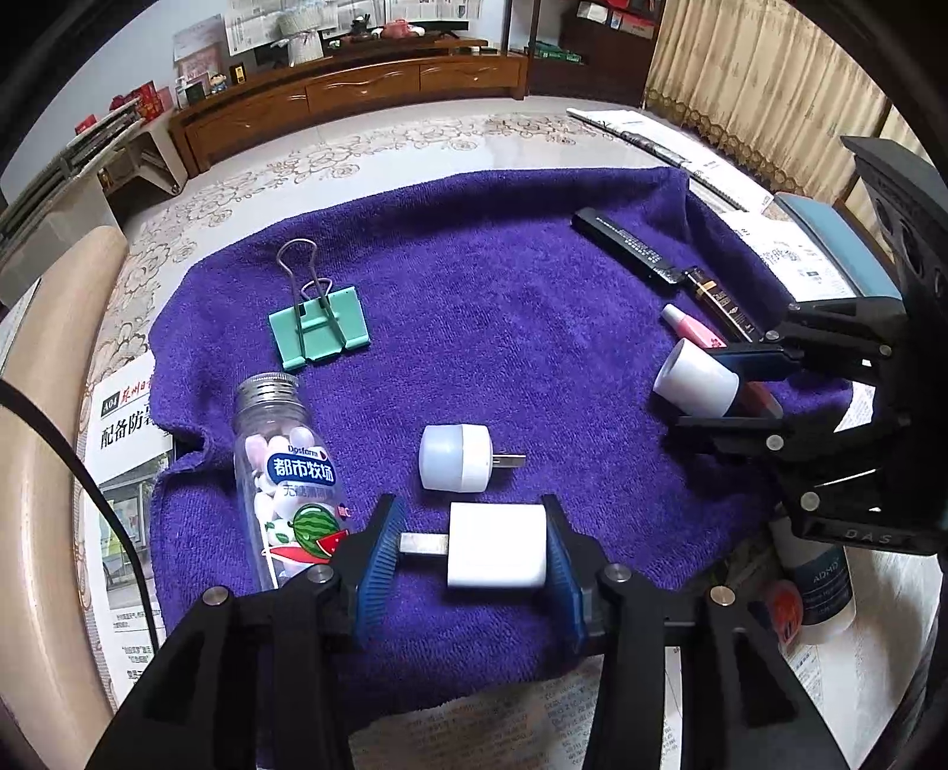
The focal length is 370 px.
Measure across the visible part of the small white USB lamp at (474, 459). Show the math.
True span ≈ 3.6 cm
Edges: (418, 459), (524, 459)
Apparent span = 524 − 418 = 106 px
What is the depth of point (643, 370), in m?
0.16
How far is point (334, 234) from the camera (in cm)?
16.5
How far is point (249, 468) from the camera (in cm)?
9.6
